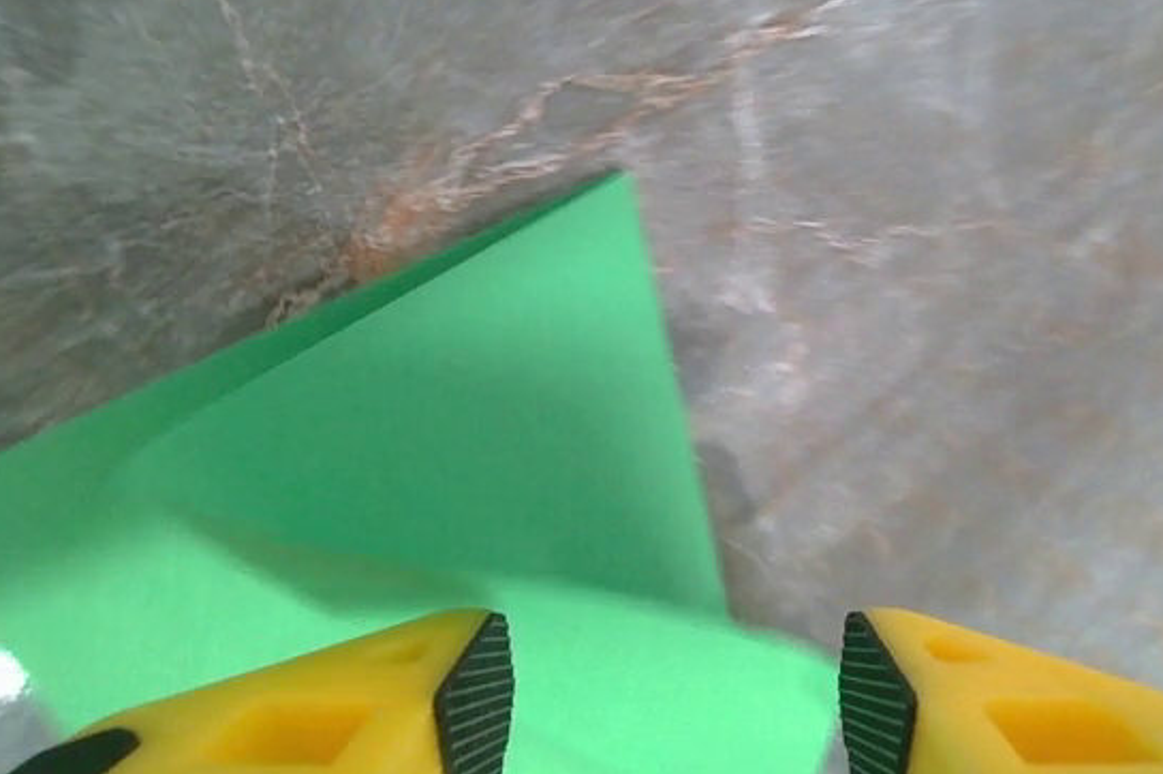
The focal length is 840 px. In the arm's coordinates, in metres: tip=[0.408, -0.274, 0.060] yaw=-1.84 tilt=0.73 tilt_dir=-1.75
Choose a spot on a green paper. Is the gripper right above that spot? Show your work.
Green paper: at (482, 460)
Going straight down, the gripper lands at: (478, 488)
Error right in the picture ≈ 0.001 m
Error up in the picture ≈ 0.004 m
Picture right, in the arm's axes = (cos(yaw), sin(yaw)) = (cos(-1.84), sin(-1.84)) = (-0.266, -0.964)
Picture up, in the arm's axes = (-sin(yaw), cos(yaw)) = (0.964, -0.266)
Move = error right × picture right + error up × picture up = 0.001 × (-0.266, -0.964) + 0.004 × (0.964, -0.266) = (0.004, -0.002) m
Goal = tip + move = (0.408, -0.274) + (0.004, -0.002) = (0.412, -0.276) m
Length of the move = √(0.004² + (-0.002)²) = 0.004 m
Lined up (within 0.02 m)? 0.004 < 0.02, so yes
